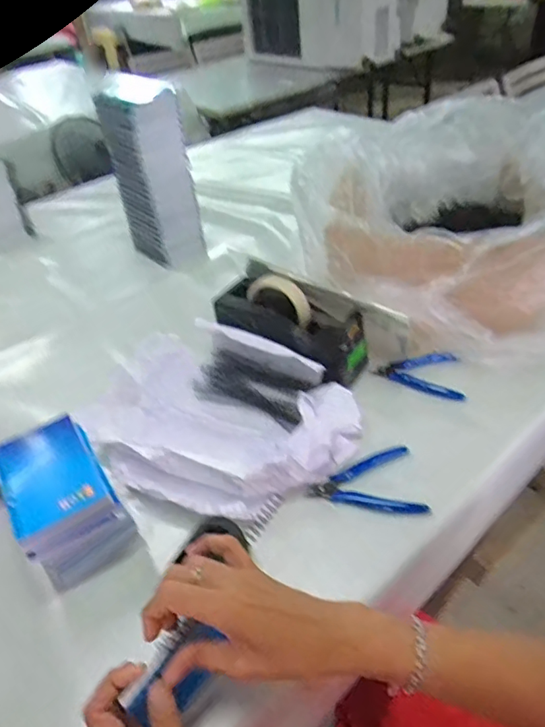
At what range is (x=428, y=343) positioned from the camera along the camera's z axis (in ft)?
2.19

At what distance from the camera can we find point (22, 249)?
41.36 inches

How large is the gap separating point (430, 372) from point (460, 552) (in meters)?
0.24

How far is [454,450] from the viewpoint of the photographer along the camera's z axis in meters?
0.57

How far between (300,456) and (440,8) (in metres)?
2.54

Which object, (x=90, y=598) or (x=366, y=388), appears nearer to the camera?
(x=90, y=598)

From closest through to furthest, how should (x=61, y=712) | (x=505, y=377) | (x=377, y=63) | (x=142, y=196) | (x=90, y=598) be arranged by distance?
1. (x=61, y=712)
2. (x=90, y=598)
3. (x=505, y=377)
4. (x=142, y=196)
5. (x=377, y=63)

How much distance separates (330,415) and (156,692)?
0.32 meters

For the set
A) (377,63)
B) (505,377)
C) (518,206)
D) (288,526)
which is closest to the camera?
(288,526)

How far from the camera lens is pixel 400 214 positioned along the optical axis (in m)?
0.79

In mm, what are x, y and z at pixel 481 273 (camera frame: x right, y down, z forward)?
(236, -101, 575)

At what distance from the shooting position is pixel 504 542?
1157 mm

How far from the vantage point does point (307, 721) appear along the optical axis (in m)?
0.43

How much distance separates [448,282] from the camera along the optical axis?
58.0 centimetres

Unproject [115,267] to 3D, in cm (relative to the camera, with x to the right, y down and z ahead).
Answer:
(-31.2, -19.0, 101.1)

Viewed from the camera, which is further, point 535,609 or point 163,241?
point 535,609

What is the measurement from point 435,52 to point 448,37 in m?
0.08

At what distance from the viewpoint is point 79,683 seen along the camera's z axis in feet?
1.38

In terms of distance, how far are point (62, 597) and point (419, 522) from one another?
1.141 feet

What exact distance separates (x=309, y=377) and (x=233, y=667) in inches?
14.30

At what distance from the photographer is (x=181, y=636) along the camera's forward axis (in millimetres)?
365

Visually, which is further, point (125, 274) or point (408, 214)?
point (125, 274)

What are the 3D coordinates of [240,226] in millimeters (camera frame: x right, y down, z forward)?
(-64, -273, 1018)
